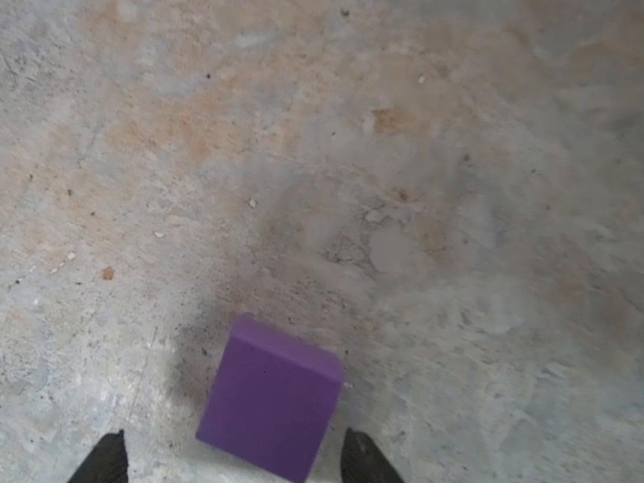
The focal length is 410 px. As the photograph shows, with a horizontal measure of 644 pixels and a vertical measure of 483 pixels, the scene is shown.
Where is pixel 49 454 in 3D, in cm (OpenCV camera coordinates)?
(-8.4, 6.2, 11.4)

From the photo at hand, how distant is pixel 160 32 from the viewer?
105 mm

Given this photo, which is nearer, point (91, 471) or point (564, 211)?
point (91, 471)

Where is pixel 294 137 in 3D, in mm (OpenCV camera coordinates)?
(-8, -26, 111)

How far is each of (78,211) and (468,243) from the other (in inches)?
4.31

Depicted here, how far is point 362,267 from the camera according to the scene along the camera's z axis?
117 millimetres

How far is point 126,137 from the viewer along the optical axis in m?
0.11

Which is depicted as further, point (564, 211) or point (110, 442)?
point (564, 211)

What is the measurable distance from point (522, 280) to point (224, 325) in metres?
0.08

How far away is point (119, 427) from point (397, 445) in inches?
3.19

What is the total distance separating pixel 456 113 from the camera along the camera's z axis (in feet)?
0.38

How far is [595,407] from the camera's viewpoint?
0.13 metres

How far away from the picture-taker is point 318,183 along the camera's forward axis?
0.371 ft

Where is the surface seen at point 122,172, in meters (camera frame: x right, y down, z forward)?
(-0.058, -0.018, 0.107)

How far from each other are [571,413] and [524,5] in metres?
0.10

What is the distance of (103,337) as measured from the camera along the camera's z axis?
112 millimetres

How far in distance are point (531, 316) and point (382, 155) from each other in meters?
0.06

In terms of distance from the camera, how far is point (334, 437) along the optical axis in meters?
0.12

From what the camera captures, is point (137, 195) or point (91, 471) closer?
point (91, 471)

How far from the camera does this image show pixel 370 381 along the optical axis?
120 mm

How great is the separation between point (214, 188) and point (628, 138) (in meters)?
0.10
